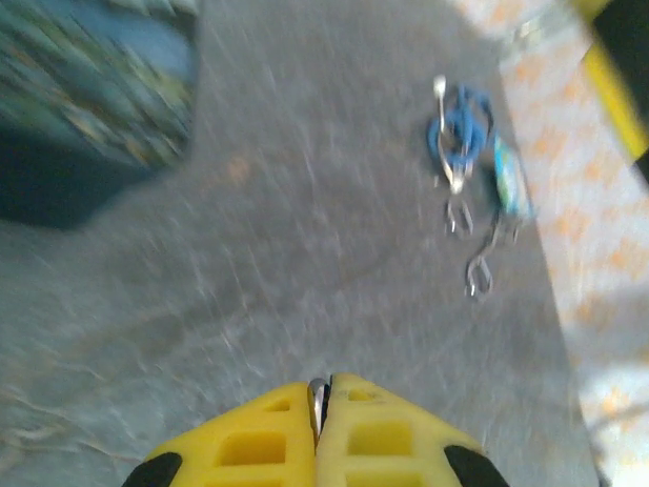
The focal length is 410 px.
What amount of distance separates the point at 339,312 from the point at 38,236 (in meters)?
0.17

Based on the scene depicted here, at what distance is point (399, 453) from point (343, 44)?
0.34m

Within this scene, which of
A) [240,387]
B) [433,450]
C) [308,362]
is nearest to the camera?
[433,450]

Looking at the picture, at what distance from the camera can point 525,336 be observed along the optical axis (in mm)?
493

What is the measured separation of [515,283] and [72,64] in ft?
1.69

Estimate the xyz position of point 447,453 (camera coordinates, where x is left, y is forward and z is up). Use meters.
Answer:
(-0.018, 0.060, -0.031)

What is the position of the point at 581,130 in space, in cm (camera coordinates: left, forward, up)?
(-41.4, 66.9, 18.1)

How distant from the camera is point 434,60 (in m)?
0.49

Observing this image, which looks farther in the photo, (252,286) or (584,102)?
(584,102)

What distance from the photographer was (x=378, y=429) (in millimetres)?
71

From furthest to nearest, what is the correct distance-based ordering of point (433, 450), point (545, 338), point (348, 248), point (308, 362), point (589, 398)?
point (589, 398)
point (545, 338)
point (348, 248)
point (308, 362)
point (433, 450)

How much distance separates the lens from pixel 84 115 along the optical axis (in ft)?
0.34

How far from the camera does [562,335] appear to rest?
609 millimetres

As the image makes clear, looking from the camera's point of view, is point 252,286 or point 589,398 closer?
point 252,286

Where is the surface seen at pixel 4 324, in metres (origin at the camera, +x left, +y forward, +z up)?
(0.110, 0.139, -0.028)

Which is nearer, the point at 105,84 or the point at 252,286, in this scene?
the point at 105,84

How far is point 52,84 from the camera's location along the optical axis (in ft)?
0.32

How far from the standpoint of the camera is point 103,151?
10.4 cm

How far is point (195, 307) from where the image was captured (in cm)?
19.3

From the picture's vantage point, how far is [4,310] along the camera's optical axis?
0.14 m

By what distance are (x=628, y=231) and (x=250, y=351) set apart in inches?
25.15

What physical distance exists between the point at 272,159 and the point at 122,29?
0.465ft

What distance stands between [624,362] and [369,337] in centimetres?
53.2
